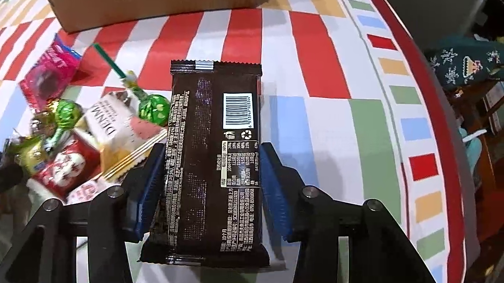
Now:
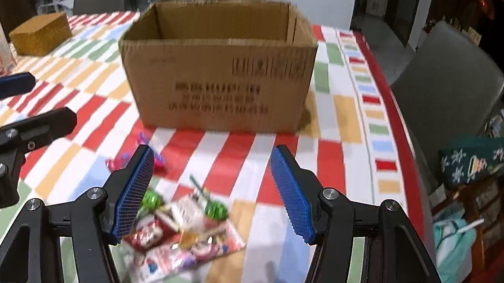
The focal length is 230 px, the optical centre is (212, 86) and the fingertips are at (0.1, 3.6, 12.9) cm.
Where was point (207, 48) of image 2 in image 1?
out of view
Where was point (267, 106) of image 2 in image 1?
out of view
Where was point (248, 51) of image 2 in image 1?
out of view
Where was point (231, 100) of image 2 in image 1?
out of view
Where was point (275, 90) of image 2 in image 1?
out of view
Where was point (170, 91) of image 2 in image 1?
out of view
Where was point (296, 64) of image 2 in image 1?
out of view
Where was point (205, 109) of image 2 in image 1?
out of view
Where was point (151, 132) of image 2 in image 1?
[73, 38]
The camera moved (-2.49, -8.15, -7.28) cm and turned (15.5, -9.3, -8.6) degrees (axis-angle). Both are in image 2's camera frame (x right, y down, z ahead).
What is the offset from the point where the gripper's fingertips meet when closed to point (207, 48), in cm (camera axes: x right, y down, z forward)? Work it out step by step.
Match in image 1: out of view, so can't triangulate
Depth ≈ 23.9 cm
Right of the camera ≈ -0.5 cm
Down from the camera ≈ -4.1 cm
Offset = (right, down, depth) − fingertips = (-0.5, -4.1, 23.9) − (0.1, 3.6, 12.9) = (-0.6, -7.7, 11.0) cm
If I closed now, would that point be between the fingertips? no
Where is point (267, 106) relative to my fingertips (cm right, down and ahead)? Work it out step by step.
Match in image 1: out of view, so can't triangulate
Depth ≈ 28.3 cm
Right of the camera = (x − centre x) × depth / focal length = (267 − 212) × 28.3 / 230 = 6.8 cm
Down from the camera = (y − centre y) × depth / focal length = (106 − 86) × 28.3 / 230 = 2.5 cm
Offset = (right, down, depth) − fingertips = (6.8, 2.5, 28.3) − (0.1, 3.6, 12.9) = (6.7, -1.1, 15.4) cm
If I closed now, would that point be between the fingertips? no
